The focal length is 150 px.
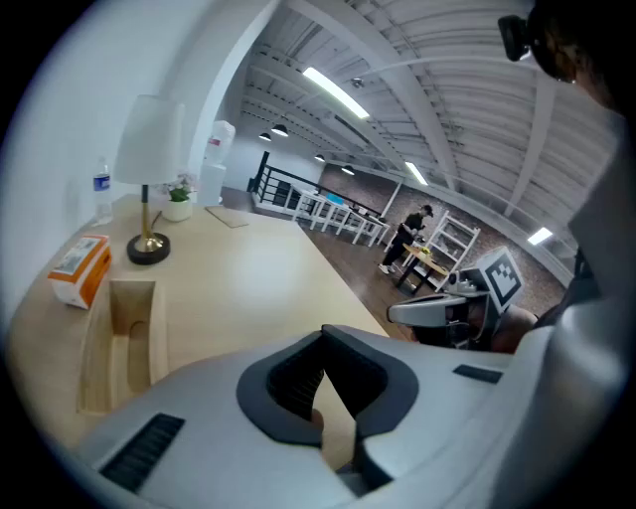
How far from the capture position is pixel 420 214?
257.5 cm

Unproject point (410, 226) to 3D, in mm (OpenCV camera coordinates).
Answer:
(1831, -538, 2693)

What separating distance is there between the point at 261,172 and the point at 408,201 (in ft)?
14.295

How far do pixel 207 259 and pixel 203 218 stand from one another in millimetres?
280

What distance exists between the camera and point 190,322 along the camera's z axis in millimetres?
221

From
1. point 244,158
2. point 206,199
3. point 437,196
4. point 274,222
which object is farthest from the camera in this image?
point 244,158

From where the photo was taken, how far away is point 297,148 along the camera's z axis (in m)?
4.669

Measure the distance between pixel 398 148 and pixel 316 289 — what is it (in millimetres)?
4369

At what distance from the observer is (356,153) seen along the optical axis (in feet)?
14.311

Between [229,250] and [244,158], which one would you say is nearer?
[229,250]

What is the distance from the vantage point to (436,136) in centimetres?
159.9

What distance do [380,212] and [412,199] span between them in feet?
3.853

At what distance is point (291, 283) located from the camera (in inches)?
18.03

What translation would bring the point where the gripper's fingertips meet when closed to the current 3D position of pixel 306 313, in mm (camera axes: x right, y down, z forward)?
(-41, 108, 272)

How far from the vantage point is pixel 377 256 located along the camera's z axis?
3616 mm

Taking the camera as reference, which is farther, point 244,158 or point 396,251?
point 244,158

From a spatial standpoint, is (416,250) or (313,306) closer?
(313,306)

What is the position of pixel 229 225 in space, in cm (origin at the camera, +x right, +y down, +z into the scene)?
(-37.9, -11.9, 57.5)

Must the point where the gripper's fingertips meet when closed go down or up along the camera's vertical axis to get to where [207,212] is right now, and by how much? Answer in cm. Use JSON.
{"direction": "up", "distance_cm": 24.1}

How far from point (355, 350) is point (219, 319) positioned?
0.308 metres

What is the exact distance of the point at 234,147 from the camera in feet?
11.877

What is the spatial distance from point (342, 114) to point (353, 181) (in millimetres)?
3065

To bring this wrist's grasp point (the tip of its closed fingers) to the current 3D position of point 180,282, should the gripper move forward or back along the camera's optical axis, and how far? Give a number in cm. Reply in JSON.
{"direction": "forward", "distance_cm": 16.4}

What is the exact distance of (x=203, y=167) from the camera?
1.098 metres

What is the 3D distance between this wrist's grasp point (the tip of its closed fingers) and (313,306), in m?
0.324

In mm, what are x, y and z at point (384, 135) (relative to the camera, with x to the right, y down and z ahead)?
(1564, -2822, 2892)

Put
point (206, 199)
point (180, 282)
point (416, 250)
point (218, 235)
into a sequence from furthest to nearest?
1. point (416, 250)
2. point (206, 199)
3. point (218, 235)
4. point (180, 282)
